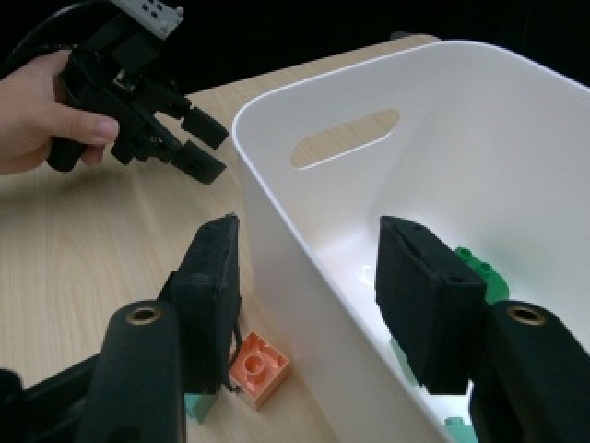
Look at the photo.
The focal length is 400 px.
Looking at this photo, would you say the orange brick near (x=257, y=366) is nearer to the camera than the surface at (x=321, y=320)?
no

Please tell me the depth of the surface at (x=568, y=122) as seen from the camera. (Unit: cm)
23 cm

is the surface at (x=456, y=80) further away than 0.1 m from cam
yes

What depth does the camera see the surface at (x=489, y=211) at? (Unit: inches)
11 in

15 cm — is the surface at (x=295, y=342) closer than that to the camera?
no

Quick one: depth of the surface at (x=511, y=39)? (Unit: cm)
156 cm

